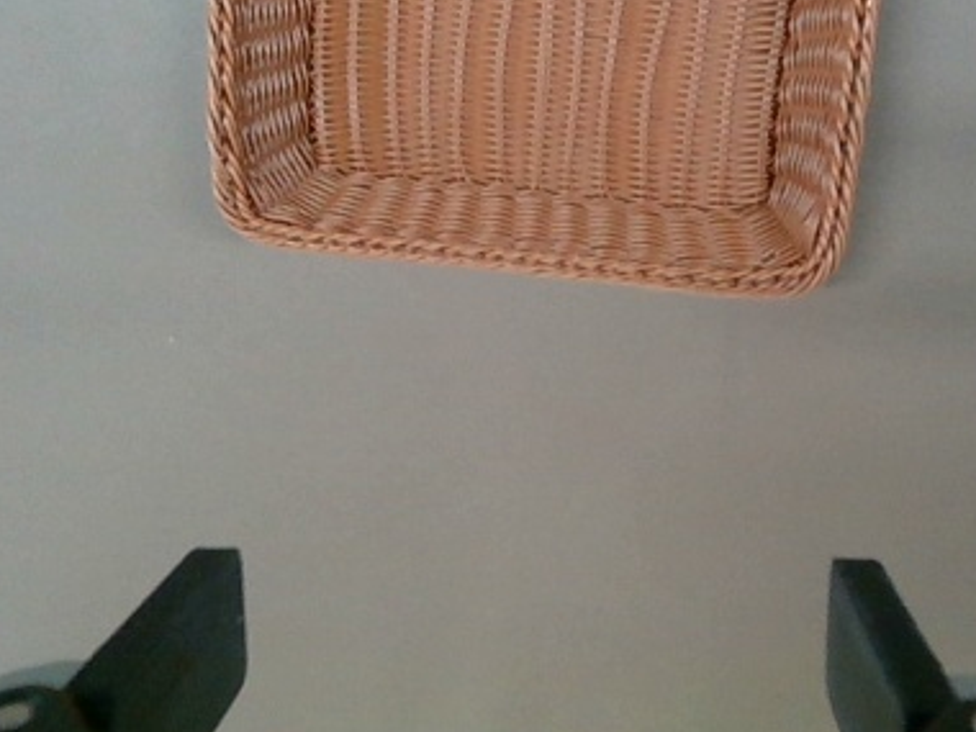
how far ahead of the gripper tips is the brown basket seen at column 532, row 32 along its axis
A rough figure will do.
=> 42cm
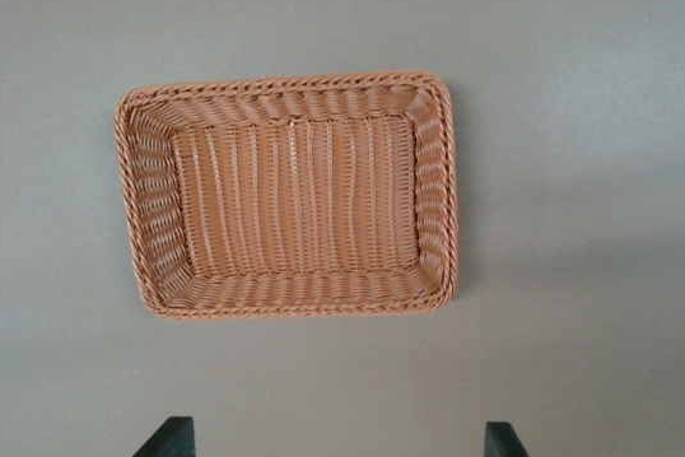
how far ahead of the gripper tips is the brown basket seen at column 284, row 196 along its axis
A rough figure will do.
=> 41cm
